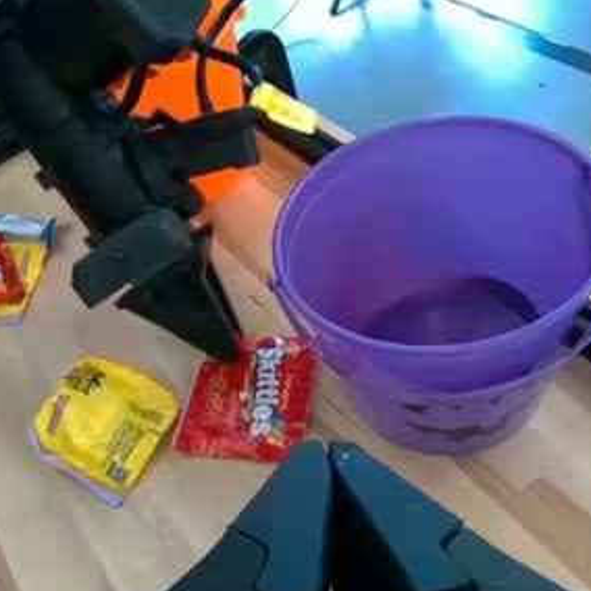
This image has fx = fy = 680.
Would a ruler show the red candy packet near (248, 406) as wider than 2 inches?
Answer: Yes
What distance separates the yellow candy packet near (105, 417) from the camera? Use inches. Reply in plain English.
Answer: It's about 15.5 inches away.
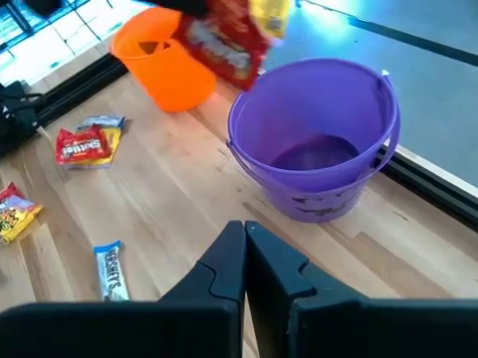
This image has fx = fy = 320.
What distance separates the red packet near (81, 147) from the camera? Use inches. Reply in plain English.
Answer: It's about 19.5 inches away.
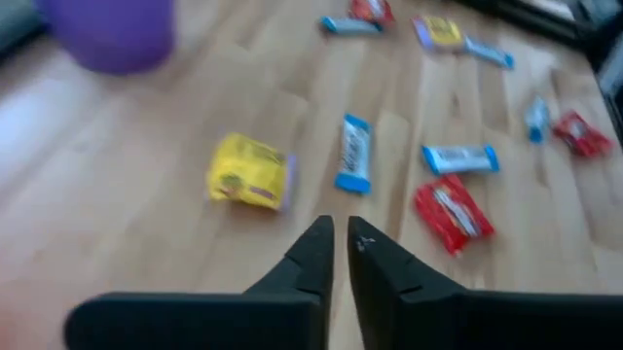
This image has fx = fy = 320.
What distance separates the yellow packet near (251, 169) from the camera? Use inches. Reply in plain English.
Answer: It's about 10.9 inches away.
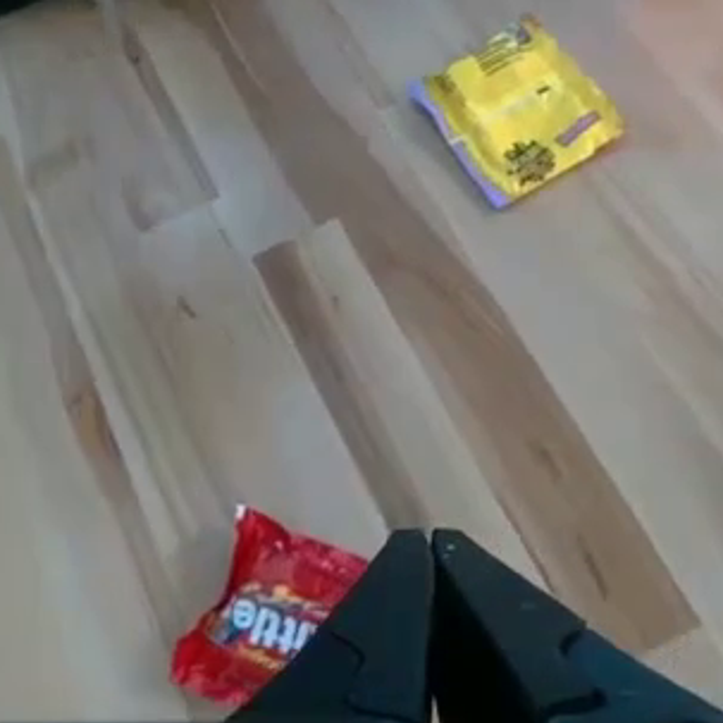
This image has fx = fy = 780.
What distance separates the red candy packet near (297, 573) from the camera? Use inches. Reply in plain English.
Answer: It's about 11.6 inches away.
